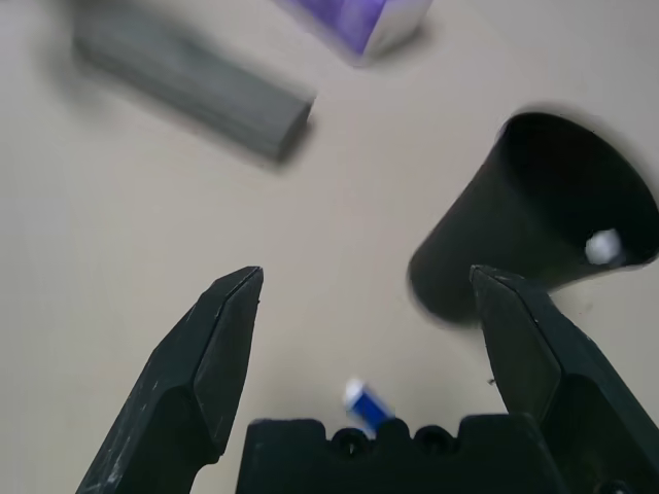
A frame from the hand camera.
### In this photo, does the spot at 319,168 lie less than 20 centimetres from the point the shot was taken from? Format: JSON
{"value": false}

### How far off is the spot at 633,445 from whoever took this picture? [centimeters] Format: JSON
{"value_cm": 6.4}

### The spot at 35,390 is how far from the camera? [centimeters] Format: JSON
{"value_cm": 18.6}

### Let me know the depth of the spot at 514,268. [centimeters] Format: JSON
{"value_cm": 18.7}

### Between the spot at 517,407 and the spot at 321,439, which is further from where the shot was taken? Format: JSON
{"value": "spot at 517,407"}

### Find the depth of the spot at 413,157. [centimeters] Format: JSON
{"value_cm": 32.5}

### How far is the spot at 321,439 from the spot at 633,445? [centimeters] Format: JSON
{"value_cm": 4.9}

